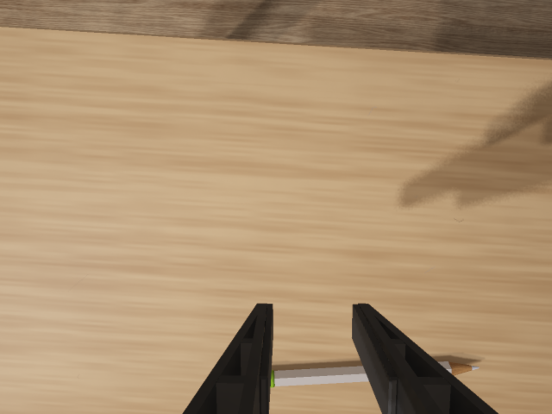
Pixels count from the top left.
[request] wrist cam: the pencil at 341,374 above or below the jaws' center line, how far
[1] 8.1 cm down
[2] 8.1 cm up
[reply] [1] 8.1 cm down
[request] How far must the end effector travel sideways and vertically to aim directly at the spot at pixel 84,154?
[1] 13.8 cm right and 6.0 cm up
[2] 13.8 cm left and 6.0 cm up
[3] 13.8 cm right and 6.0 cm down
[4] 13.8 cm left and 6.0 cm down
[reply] [2] 13.8 cm left and 6.0 cm up
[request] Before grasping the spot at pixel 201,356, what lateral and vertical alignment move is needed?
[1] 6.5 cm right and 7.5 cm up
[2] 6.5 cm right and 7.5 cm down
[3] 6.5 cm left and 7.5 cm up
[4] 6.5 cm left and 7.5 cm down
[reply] [4] 6.5 cm left and 7.5 cm down
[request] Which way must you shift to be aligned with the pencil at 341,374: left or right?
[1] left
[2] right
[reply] [2] right
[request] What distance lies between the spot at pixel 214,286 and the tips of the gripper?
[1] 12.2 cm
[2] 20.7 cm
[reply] [1] 12.2 cm
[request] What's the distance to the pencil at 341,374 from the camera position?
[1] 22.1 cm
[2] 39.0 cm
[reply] [1] 22.1 cm
